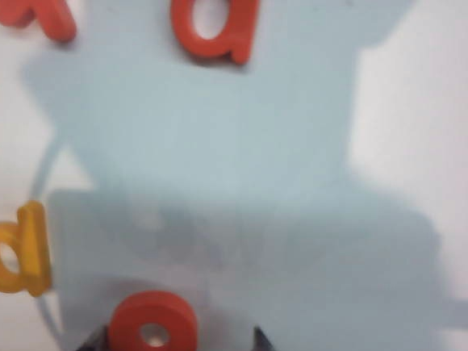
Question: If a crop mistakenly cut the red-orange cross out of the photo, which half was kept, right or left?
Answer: Right.

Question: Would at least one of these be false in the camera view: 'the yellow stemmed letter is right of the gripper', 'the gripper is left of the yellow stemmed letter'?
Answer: Yes.

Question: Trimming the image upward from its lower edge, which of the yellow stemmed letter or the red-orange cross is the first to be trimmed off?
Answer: The yellow stemmed letter.

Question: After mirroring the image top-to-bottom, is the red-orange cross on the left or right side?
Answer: Left.

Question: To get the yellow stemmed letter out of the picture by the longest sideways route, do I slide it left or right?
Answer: Right.

